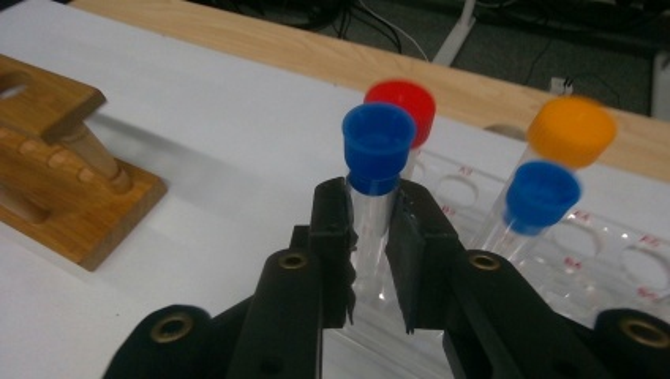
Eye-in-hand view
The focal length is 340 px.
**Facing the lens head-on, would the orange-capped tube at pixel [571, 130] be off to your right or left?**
left

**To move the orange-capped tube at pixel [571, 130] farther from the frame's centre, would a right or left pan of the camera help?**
left

